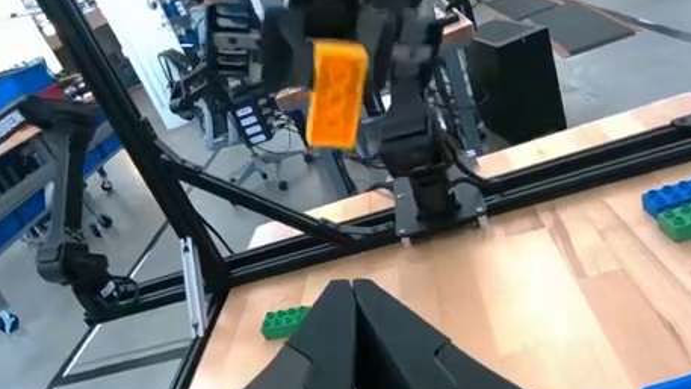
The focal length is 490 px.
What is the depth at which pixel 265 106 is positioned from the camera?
2.002 m

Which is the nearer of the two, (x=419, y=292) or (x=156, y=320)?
(x=419, y=292)

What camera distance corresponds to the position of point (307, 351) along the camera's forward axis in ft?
0.227

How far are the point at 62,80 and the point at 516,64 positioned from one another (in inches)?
129.17

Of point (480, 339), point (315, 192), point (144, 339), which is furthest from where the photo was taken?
point (315, 192)

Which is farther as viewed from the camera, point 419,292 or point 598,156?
point 598,156

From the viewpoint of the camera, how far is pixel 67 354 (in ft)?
7.847

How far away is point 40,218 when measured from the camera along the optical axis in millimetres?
3443

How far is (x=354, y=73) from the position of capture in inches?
11.93

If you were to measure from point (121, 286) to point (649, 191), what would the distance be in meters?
0.806

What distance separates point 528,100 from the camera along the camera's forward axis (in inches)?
95.05

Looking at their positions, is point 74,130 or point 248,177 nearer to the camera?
point 74,130

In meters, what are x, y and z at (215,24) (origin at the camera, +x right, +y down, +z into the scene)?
(-0.100, -0.130, 0.373)

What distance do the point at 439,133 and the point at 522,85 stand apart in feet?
6.312

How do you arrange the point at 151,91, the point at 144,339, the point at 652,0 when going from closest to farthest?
the point at 144,339 → the point at 652,0 → the point at 151,91

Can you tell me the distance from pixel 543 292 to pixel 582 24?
3919 millimetres

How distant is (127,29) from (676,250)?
5.570m

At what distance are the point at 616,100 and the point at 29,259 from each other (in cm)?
439.7

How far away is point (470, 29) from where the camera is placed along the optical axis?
5.803ft

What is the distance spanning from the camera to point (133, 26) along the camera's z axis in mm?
5085

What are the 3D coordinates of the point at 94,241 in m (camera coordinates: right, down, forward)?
(-1.995, 0.370, 3.726)

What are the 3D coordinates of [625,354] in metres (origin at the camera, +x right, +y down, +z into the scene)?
(0.238, 0.137, 0.426)

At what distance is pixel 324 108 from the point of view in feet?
1.012
